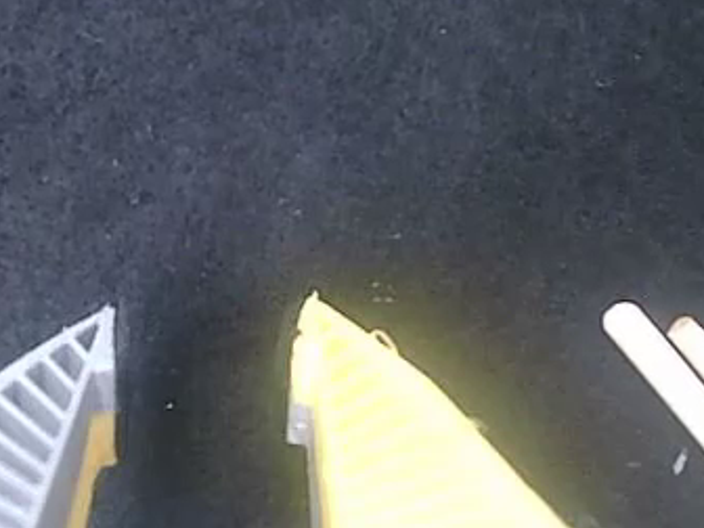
| sensor-to-pixel (384, 147) distance | 139 mm |
| sensor-to-pixel (55, 292) distance | 131 mm |
| sensor-to-pixel (650, 361) distance | 147 mm |
| sensor-to-pixel (281, 363) distance | 137 mm |
| sensor-to-pixel (638, 40) distance | 145 mm |
| sensor-to-pixel (654, 59) distance | 145 mm |
| pixel (617, 172) distance to camera | 145 mm |
